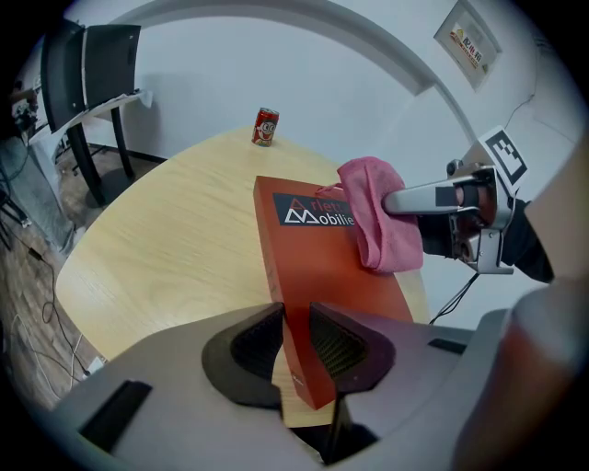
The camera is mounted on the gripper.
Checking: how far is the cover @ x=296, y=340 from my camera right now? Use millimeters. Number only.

100

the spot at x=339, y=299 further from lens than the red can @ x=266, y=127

no

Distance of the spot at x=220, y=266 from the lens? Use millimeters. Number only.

124

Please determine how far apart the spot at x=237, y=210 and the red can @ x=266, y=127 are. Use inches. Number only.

9.4

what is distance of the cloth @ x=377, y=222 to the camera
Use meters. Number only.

0.135

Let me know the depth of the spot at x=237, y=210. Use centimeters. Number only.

17.1

